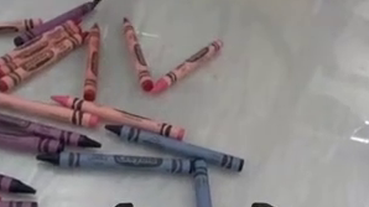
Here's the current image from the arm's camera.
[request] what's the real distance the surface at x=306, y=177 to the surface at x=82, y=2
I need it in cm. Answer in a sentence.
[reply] That's roughly 25.6 centimetres.
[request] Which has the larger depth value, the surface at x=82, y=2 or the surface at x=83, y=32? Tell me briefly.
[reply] Farther: the surface at x=82, y=2
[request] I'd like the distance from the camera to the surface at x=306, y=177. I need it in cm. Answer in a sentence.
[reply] The depth is 26.5 centimetres.
